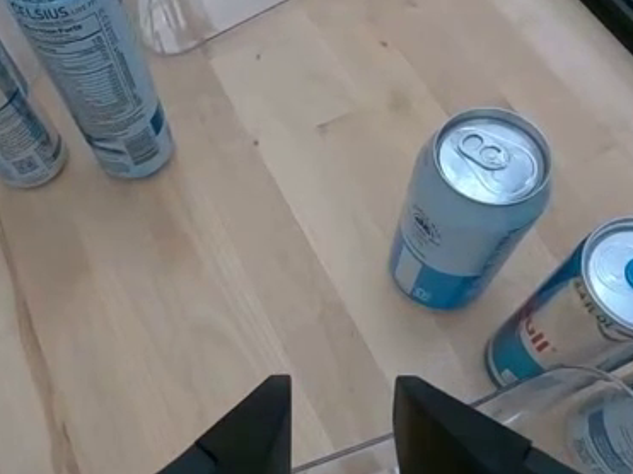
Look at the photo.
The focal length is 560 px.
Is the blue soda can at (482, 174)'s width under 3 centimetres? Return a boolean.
false
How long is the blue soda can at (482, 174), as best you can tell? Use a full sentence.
The physical length of the blue soda can at (482, 174) comes to roughly 11.8 centimetres.
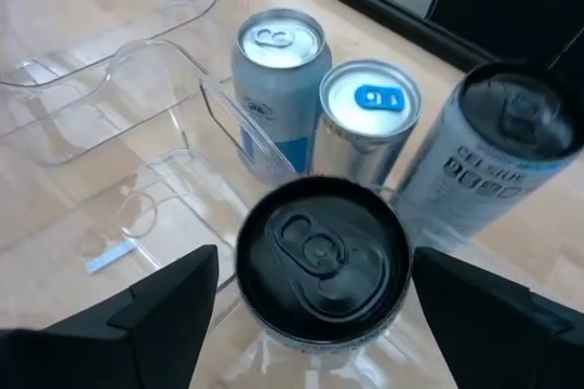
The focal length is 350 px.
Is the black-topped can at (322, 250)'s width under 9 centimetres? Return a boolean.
true
